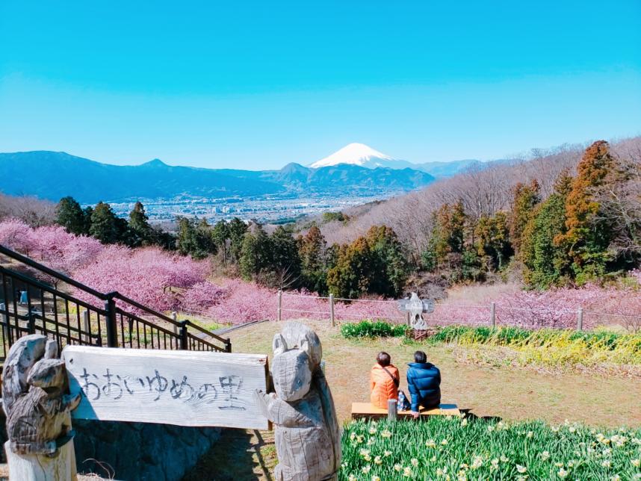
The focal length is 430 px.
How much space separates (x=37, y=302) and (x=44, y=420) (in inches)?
599

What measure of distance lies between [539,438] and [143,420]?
13.0 ft

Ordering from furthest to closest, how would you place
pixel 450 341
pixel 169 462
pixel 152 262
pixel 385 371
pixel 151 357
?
pixel 152 262 → pixel 450 341 → pixel 385 371 → pixel 169 462 → pixel 151 357

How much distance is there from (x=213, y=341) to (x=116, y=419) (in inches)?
335

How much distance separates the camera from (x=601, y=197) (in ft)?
74.0

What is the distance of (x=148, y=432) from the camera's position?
445cm

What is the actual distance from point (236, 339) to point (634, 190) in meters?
21.2

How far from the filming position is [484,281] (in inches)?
1189

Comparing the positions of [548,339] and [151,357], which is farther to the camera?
[548,339]

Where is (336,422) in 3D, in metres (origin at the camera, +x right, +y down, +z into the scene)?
(0.09, 0.99, 2.35)

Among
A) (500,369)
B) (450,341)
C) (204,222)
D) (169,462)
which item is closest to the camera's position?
(169,462)

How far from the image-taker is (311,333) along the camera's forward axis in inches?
87.4

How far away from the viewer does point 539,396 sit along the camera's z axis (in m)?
7.38

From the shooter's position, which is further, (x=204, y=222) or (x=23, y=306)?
(x=204, y=222)

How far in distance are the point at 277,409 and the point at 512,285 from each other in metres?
25.9

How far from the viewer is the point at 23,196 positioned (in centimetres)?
3981

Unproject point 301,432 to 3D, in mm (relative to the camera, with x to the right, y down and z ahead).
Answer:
(-98, 982, 2223)

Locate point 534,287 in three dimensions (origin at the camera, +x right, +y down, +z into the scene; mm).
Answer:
(12012, 2662, 24328)

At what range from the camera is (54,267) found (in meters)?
22.6

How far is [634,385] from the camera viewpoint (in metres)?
7.88

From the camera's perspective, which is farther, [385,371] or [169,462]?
[385,371]

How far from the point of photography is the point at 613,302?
16.2 m

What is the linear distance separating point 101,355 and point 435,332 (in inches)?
367
